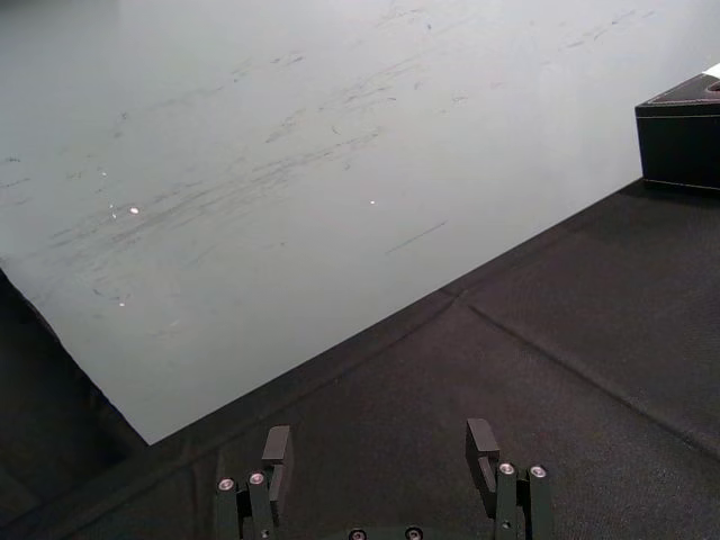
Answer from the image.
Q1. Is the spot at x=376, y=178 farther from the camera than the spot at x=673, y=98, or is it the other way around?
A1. The spot at x=376, y=178

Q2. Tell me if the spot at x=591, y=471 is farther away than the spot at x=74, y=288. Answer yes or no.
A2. No

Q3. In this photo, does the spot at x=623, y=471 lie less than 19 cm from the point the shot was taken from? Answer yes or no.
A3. No

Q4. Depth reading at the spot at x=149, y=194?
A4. 61.1 cm

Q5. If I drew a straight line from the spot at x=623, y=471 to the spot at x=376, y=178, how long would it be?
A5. 52.1 cm

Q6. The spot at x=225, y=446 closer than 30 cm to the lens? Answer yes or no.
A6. No

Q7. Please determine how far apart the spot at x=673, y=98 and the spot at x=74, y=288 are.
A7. 80.2 cm

